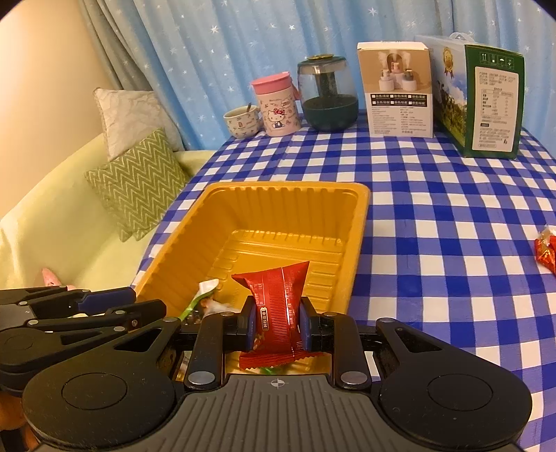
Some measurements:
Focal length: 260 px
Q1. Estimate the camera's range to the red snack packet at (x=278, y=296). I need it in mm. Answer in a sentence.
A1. From the viewpoint of this photo, the red snack packet at (x=278, y=296) is 136 mm away.

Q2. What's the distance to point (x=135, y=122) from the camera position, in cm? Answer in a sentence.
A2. The camera is separated from point (x=135, y=122) by 100.1 cm.

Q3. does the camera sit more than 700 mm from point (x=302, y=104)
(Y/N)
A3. N

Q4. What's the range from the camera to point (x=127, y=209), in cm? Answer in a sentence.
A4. In this image, the depth of point (x=127, y=209) is roughly 100.1 cm.

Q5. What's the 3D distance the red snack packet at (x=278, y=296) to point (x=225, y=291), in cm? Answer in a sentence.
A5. The red snack packet at (x=278, y=296) and point (x=225, y=291) are 18.2 cm apart.

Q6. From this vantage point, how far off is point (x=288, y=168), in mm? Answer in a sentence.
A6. The distance from the camera to point (x=288, y=168) is 452 mm.

